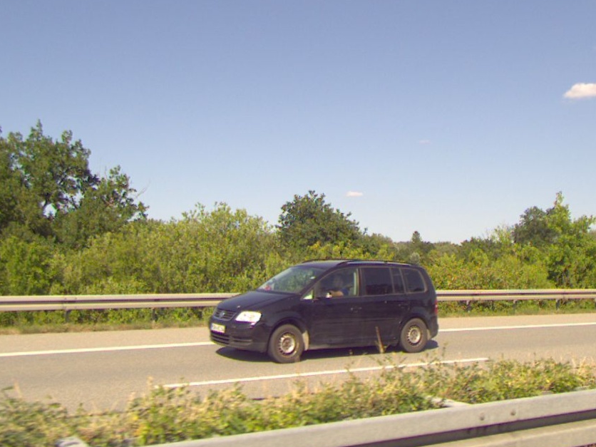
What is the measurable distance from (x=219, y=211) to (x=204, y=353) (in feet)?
35.6

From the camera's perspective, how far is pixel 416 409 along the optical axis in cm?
368

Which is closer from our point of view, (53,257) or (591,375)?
(591,375)

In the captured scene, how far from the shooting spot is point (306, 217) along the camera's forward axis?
51.4 meters

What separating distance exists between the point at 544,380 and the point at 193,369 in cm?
661

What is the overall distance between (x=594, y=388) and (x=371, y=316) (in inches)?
329

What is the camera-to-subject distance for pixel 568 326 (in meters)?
16.4

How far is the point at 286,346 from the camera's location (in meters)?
12.5

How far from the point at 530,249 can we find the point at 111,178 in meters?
29.3

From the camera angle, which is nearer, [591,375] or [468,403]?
[468,403]

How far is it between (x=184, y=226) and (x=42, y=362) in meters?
12.2

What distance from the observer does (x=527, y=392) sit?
12.0 ft

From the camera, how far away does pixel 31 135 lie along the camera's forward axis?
49841mm

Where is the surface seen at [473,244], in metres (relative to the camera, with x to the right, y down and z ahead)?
(7.56, 0.91, 30.36)

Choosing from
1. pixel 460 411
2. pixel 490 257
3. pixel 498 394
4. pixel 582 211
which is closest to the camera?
pixel 460 411

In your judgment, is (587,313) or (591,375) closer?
(591,375)

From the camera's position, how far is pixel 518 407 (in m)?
3.63

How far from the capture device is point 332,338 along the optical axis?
44.3 feet

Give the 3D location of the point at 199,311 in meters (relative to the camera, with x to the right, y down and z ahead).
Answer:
(-2.88, 2.49, 20.52)

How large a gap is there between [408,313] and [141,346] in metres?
4.74

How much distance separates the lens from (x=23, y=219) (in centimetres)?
4255

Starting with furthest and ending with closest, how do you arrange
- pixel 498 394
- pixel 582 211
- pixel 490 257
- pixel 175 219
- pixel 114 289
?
pixel 582 211 → pixel 490 257 → pixel 175 219 → pixel 114 289 → pixel 498 394

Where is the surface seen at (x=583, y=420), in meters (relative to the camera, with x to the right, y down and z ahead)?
(1.61, 1.07, 3.91)
